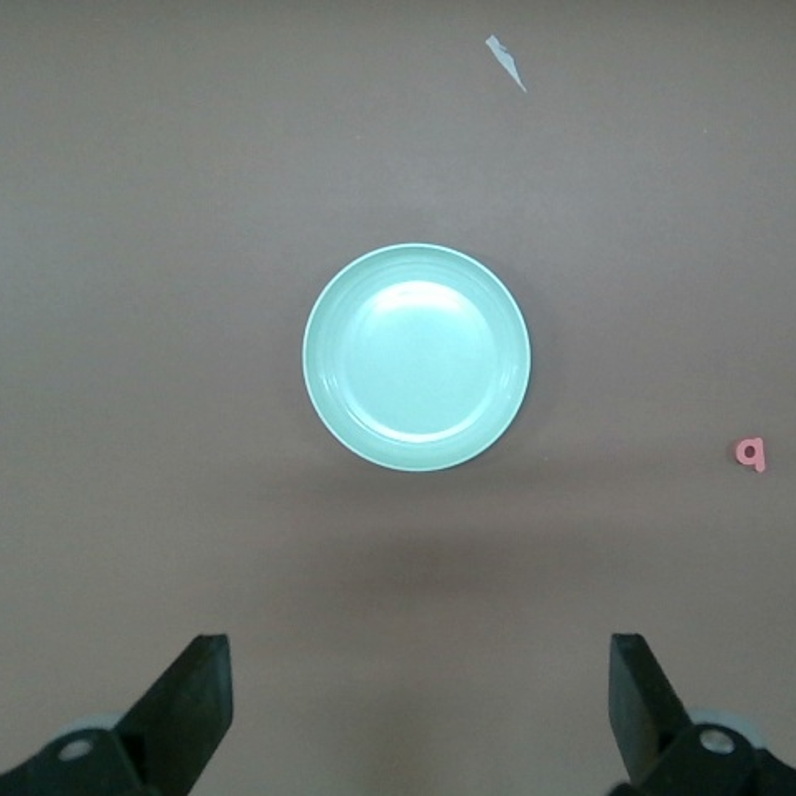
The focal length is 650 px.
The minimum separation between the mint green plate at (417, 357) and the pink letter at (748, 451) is 20 cm.
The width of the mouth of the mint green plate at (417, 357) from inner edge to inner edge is 19 cm.
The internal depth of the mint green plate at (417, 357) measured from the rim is 2 cm.
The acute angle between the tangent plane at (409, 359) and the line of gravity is 89°.
